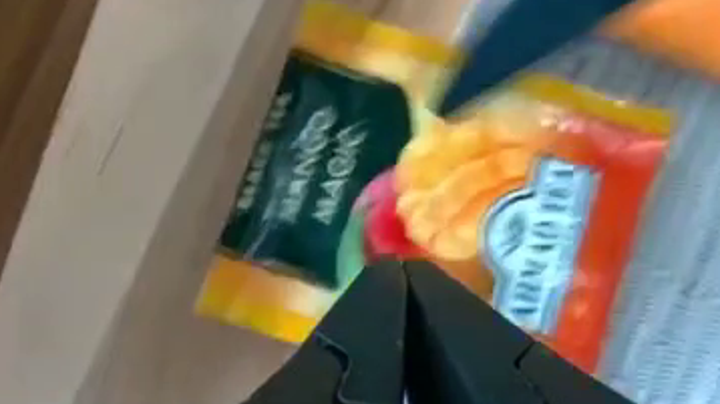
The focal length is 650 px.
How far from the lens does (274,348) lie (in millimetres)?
131

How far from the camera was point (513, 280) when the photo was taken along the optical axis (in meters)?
0.126

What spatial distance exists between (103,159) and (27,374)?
0.151 feet

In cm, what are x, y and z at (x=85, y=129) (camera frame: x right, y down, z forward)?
(-5.8, -1.5, 13.6)

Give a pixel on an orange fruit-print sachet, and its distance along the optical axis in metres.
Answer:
[560,222], 0.126 metres

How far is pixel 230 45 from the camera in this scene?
13.7cm

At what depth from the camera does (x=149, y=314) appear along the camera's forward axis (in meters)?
0.132

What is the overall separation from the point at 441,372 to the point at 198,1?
0.097 metres

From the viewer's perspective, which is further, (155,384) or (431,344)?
(155,384)

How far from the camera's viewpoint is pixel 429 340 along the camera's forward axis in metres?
0.084

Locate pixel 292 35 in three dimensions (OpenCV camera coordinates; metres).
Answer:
(-0.014, -0.035, 0.136)

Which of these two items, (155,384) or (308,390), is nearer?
(308,390)

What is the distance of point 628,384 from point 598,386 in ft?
0.227

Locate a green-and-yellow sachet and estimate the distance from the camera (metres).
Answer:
[306, 183], 0.130 metres

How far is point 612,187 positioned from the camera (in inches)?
4.98

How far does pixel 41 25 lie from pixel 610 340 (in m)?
0.133

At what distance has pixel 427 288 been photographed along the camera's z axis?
0.304 feet

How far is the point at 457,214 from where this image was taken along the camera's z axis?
127 millimetres

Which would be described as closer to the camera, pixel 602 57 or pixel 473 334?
pixel 473 334
